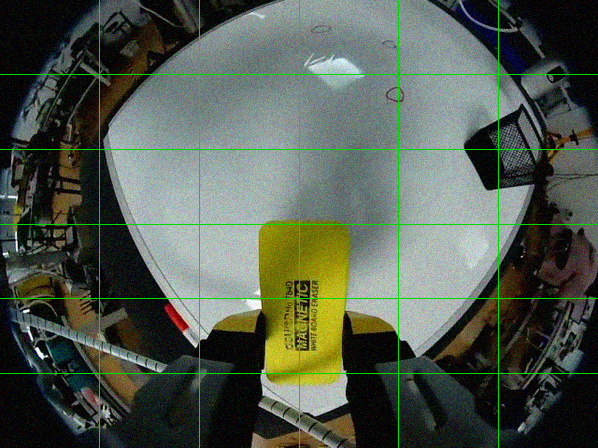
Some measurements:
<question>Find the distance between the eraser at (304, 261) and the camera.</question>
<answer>3.6 inches.</answer>
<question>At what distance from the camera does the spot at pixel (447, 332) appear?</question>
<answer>7.1 inches.</answer>
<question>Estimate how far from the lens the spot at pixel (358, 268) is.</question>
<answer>7.1 inches.</answer>
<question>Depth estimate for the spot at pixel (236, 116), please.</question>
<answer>7.1 inches.</answer>
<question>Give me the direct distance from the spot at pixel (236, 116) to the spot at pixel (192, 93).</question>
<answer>3.5 inches.</answer>
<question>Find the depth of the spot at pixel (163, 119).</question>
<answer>7.1 inches.</answer>
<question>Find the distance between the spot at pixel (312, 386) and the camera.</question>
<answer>7.3 inches.</answer>
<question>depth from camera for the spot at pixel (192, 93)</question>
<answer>7.1 inches.</answer>
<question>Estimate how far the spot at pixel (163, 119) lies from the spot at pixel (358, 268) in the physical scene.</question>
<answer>11.8 inches.</answer>
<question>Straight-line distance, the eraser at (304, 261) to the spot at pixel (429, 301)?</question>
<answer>7.0 inches.</answer>
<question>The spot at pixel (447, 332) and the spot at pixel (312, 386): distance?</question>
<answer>7.3 inches.</answer>
